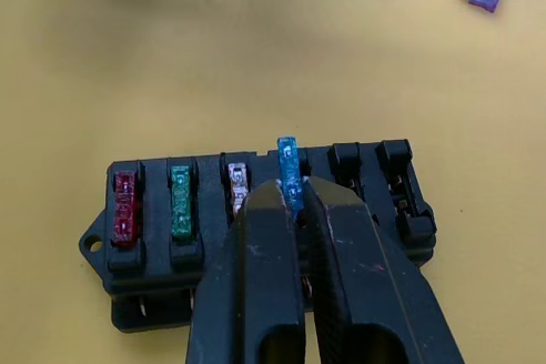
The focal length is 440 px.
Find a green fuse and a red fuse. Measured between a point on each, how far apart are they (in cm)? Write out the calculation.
Green fuse: at (182, 203), depth ≈ 12.0 cm
Red fuse: at (125, 203), depth ≈ 11.9 cm
Difference in the image plane ≈ 1.5 cm
Depth difference = 12.0 - 11.9 = 0.1 cm
Total distance = sqrt(difference in the image plane^2 + depth difference^2) = sqrt(1.5^2 + 0.1^2) = 1.5 cm
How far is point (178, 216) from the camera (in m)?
0.12
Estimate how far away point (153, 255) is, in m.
0.12
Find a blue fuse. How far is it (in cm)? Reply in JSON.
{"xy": [287, 165], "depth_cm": 10.9}
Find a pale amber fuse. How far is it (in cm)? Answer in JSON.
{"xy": [235, 190], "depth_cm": 12.5}
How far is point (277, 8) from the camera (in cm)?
18.7
